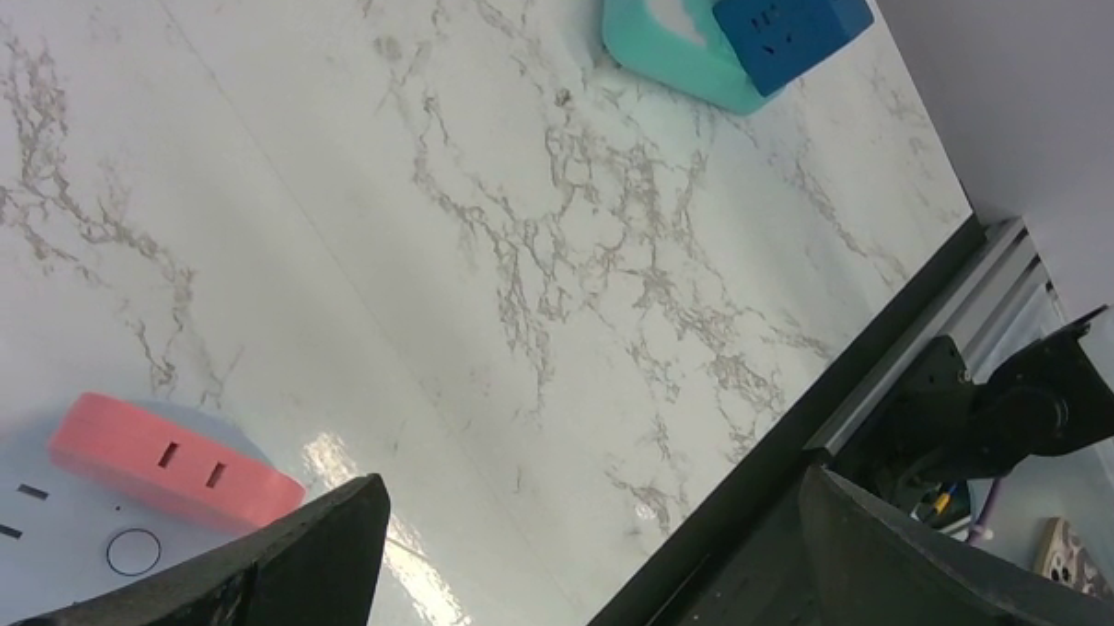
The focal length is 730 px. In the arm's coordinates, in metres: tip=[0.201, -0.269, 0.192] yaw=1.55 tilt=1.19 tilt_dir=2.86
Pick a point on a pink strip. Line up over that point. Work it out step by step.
Pink strip: at (175, 459)
Spot straight below the gripper: (358, 531)
Error right in the image ≈ -0.072 m
Error up in the image ≈ 0.012 m
Image right, in the arm's axes = (cos(yaw), sin(yaw)) = (cos(1.55), sin(1.55)) = (0.021, 1.000)
Image up, in the arm's axes = (-sin(yaw), cos(yaw)) = (-1.000, 0.021)
Move = error right × image right + error up × image up = -0.072 × (0.021, 1.000) + 0.012 × (-1.000, 0.021) = (-0.014, -0.072) m
Target = tip + move = (0.201, -0.269) + (-0.014, -0.072) = (0.187, -0.341) m
Distance to move = √((-0.014)² + (-0.072)²) = 0.073 m
Lined up to begin with (within 0.02 m)? 0.073 ≥ 0.02, so no
